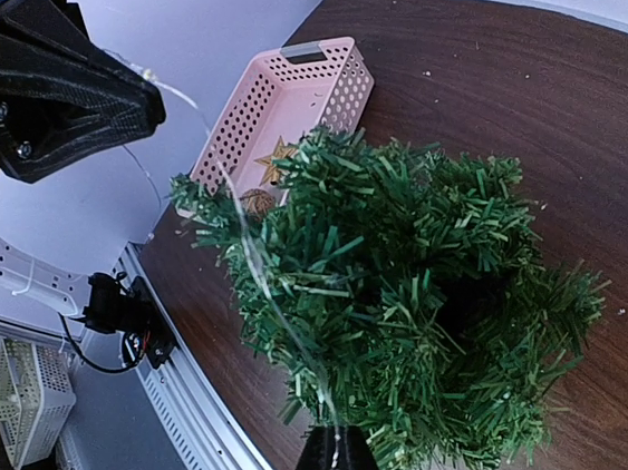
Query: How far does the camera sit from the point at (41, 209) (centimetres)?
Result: around 61.0cm
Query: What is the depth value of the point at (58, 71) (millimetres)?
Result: around 93mm
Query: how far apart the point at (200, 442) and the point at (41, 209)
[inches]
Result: around 20.7in
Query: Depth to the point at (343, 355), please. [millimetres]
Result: around 110mm
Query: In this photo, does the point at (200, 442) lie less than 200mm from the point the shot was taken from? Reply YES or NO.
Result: NO
